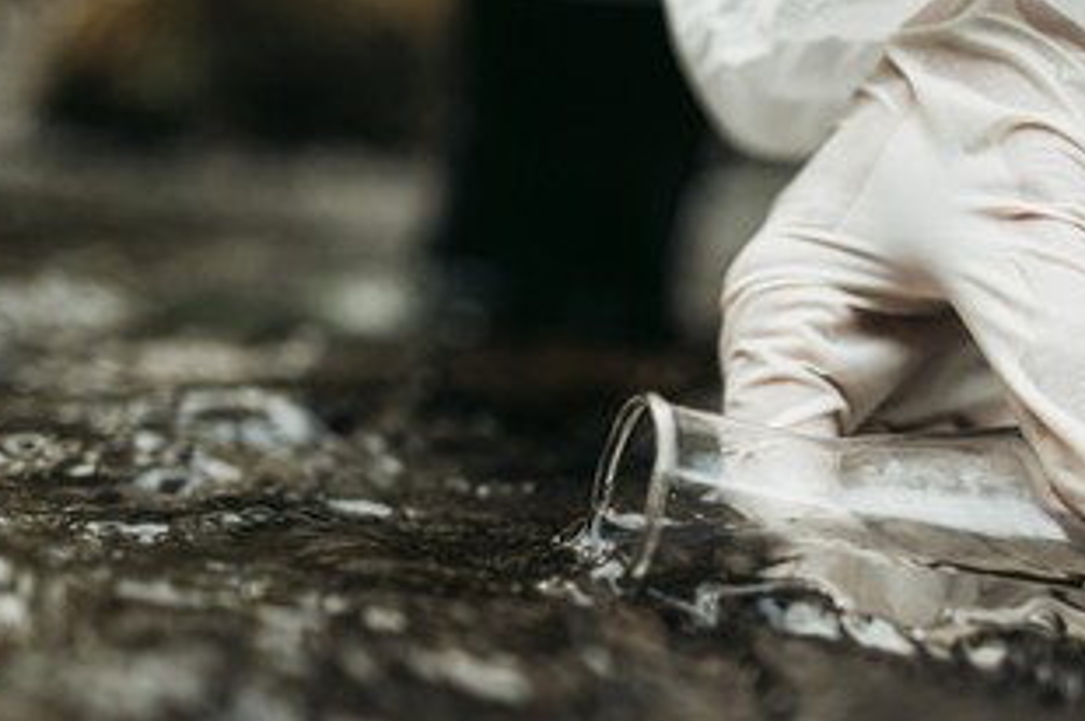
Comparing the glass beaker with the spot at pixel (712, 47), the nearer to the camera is the glass beaker.
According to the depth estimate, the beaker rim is 56.9 cm from the camera.
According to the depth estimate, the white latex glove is 58.2 cm from the camera.
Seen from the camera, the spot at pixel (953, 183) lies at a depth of 59.0 cm.
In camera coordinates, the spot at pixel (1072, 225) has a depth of 58.0 cm.
